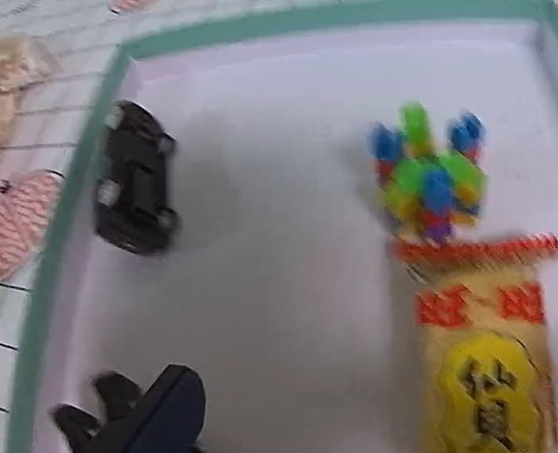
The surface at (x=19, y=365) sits 16.7 centimeters from the camera.
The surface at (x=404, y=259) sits 16.5 centimeters from the camera.
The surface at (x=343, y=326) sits 16.9 centimeters from the camera.
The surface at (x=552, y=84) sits 19.4 centimeters from the camera.
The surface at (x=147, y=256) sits 20.6 centimeters from the camera.
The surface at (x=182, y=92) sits 25.4 centimeters from the camera.
